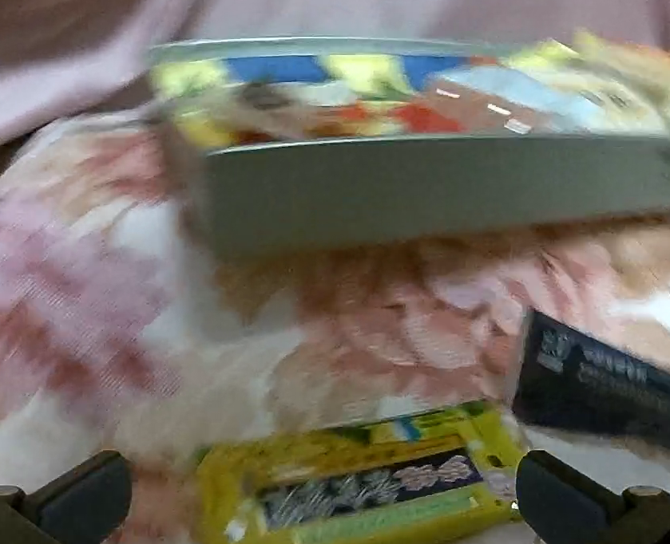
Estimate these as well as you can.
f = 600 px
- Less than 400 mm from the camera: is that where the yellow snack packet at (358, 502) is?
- Yes.
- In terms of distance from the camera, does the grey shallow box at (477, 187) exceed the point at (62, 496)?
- Yes.
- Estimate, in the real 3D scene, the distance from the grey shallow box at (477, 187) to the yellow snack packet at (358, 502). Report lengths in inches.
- Approx. 4.1 in.
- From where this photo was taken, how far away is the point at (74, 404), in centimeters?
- Approx. 19.0 cm.
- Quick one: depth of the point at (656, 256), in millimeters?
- Approx. 258 mm.
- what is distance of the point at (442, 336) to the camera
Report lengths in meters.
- Approx. 0.234 m.
